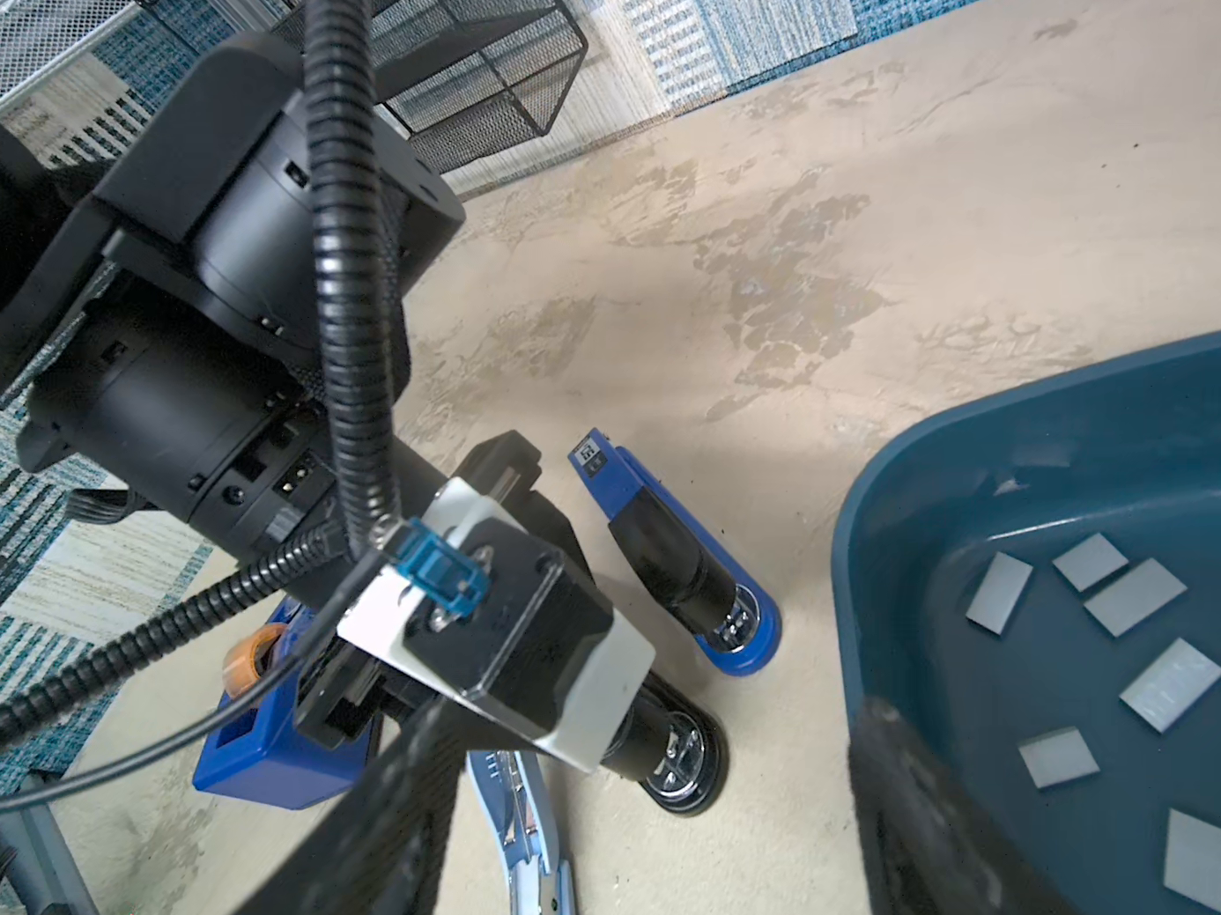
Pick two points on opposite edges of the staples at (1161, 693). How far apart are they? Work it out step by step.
Real size ≈ 2.6 cm
Endpoints: (1139, 716), (1202, 653)
Size in pixels = √((1202 - 1139)² + (716 - 653)²) = 89 px
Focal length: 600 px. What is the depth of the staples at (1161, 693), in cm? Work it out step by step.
Depth = focal length × real size / size in pixels = 600 × 2.6 / 89 = 17.5 cm
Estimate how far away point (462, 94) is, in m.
0.714
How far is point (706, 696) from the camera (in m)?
0.259
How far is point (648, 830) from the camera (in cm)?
24.2
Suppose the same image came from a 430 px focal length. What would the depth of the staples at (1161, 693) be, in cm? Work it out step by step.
Depth = focal length × real size / size in pixels = 430 × 2.6 / 89 = 12.6 cm
